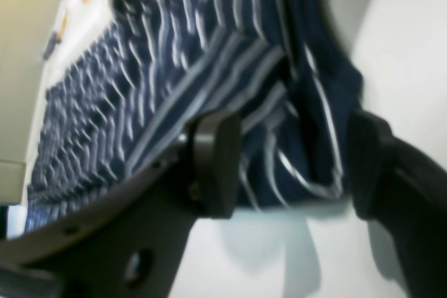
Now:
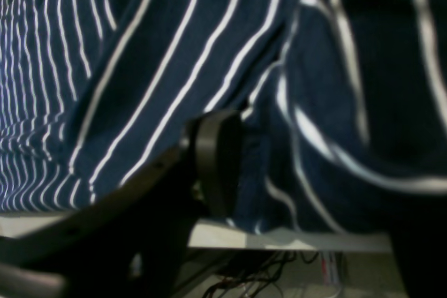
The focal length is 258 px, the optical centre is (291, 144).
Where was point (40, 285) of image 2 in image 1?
on the gripper
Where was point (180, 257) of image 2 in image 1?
on the gripper
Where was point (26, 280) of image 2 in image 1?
on the gripper
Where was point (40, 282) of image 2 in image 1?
on the gripper
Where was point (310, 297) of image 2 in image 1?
out of view
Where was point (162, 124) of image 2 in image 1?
out of view
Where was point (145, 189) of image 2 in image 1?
on the gripper
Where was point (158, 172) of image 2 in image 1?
on the gripper
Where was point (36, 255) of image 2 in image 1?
on the gripper
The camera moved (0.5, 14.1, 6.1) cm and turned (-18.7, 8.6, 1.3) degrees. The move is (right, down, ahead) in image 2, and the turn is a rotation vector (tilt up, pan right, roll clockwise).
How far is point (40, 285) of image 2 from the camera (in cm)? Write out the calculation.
Same point in image 1: it moves with the camera, so can't triangulate
Depth by eye ≈ 4.1 cm
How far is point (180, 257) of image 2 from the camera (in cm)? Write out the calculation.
Same point in image 1: it moves with the camera, so can't triangulate
Depth by eye ≈ 8.1 cm
